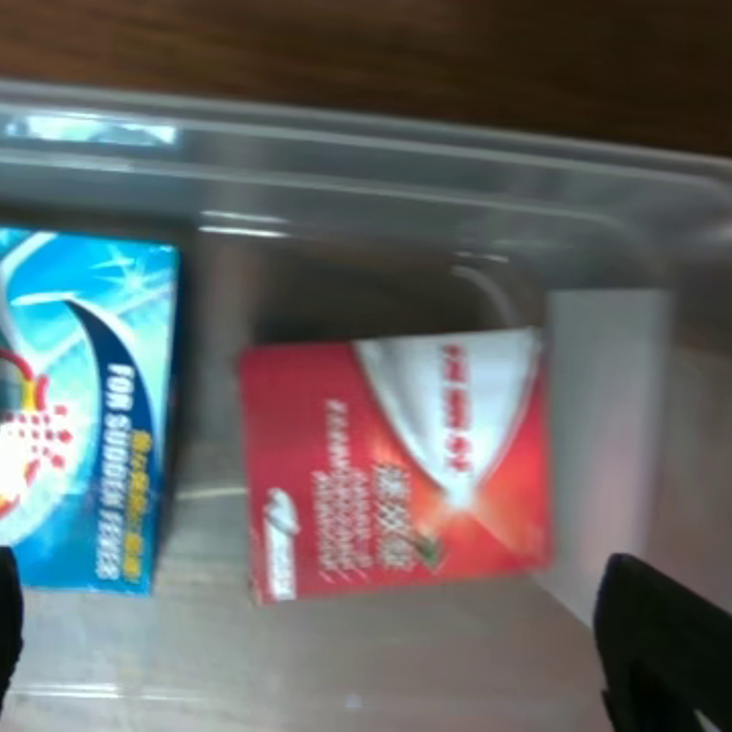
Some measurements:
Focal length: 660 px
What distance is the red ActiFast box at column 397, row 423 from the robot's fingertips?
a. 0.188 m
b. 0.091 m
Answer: b.
